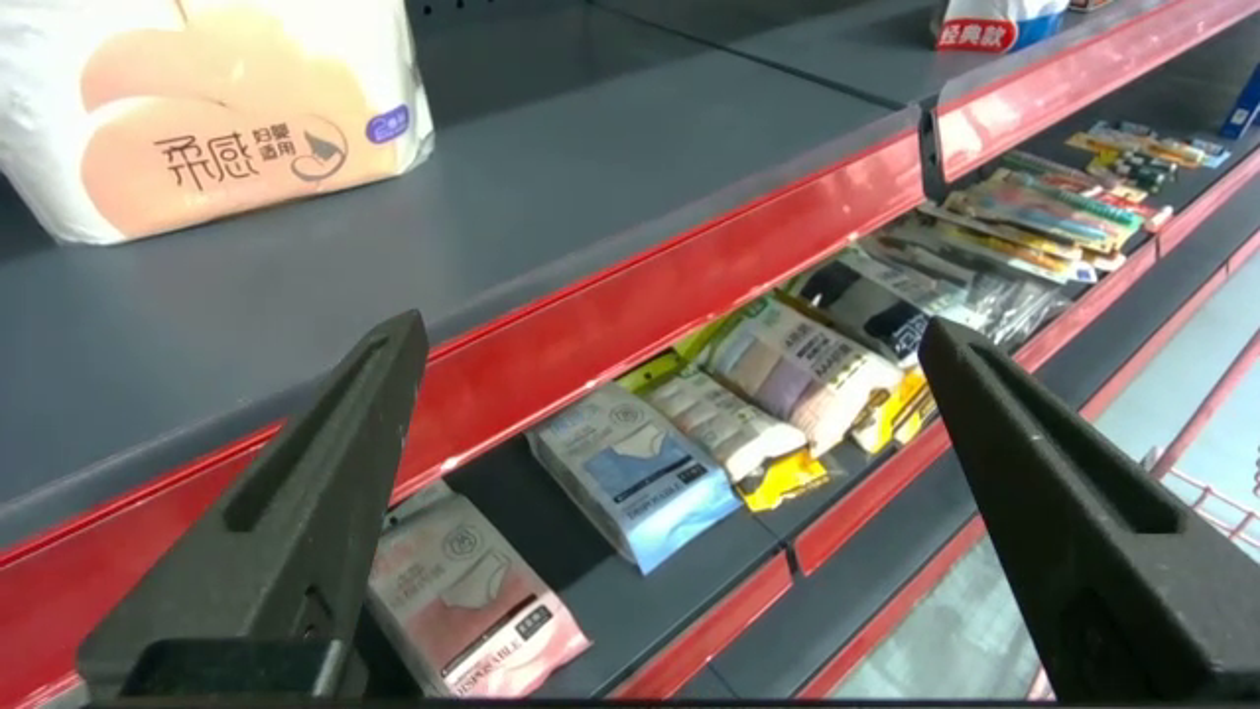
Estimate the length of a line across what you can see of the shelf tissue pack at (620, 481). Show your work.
Actual size ~ 12.7 cm
Endpoints: (584, 513), (678, 431)
Apparent size = sqrt((678 - 584)**2 + (513 - 431)**2) = 125 px
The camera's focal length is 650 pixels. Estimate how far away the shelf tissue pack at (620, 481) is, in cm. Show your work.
Depth = focal length * actual size / apparent size = 650 * 12.7 / 125 = 66.0 cm
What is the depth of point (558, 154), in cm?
31.0
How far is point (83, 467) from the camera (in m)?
0.177
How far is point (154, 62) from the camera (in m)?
0.227
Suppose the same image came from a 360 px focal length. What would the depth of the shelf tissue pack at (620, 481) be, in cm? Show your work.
Depth = focal length * actual size / apparent size = 360 * 12.7 / 125 = 36.6 cm
